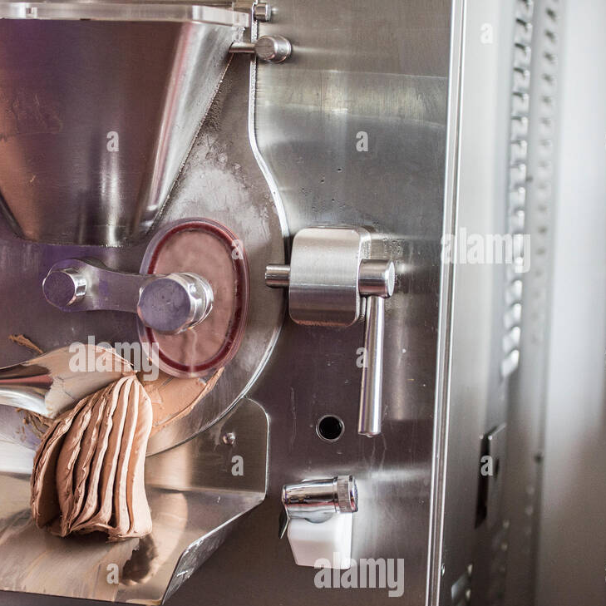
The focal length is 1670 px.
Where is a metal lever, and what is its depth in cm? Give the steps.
Location: (342, 298)
Edges: (314, 227), (379, 432)
Size in the image = √((379 - 314)² + (432 - 227)²) = 215 px
Real size ≈ 14.6 cm
Distance from the camera = focal length × real size / size in the image = 1670 × 14.6 / 215 = 113.4 cm
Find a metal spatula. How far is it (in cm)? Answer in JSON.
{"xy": [26, 381], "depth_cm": 122.5}
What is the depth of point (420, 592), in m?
1.166
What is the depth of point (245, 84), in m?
1.177
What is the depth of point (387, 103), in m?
1.151
